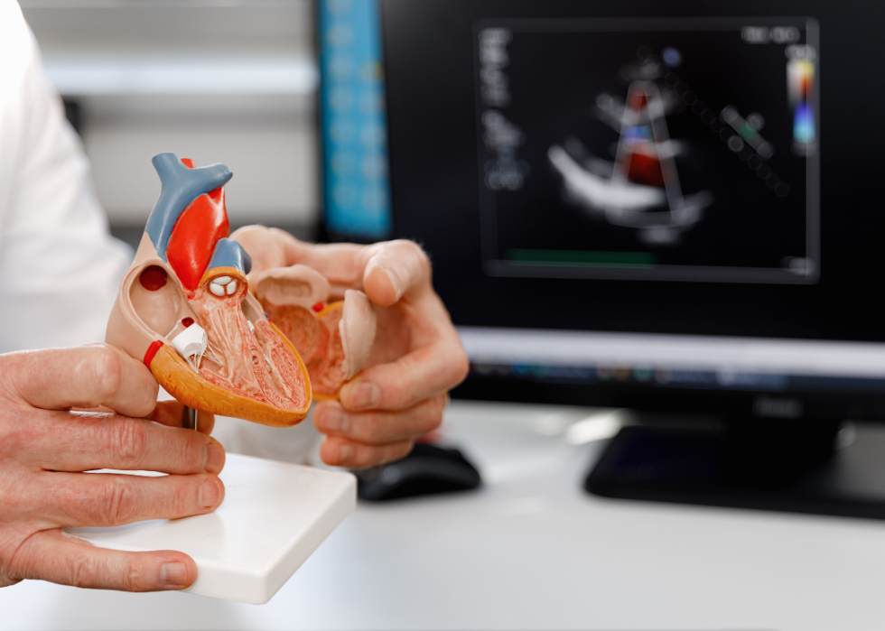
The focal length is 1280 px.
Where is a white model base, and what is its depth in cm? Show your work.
Position in the image: (246, 526)
Opposite edges: (64, 529), (354, 499)
Span in pixels = √((354 − 64)² + (529 − 499)²) = 292 px
True span ≈ 13.4 cm
Depth = focal length × true span / span in pixels = 1280 × 13.4 / 292 = 58.7 cm
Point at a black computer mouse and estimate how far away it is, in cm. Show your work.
Position in the image: (418, 475)
Opposite edges: (357, 484), (475, 467)
Span in pixels = √((475 − 357)² + (484 − 467)²) = 119 px
True span ≈ 7.8 cm
Depth = focal length × true span / span in pixels = 1280 × 7.8 / 119 = 83.9 cm
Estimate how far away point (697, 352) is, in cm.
85.7
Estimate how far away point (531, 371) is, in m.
0.894
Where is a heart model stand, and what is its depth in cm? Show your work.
Position in the image: (224, 381)
Opposite edges: (166, 153), (264, 601)
Span in pixels = √((264 − 166)² + (601 − 153)²) = 459 px
True span ≈ 20.6 cm
Depth = focal length × true span / span in pixels = 1280 × 20.6 / 459 = 57.4 cm
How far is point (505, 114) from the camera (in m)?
0.859
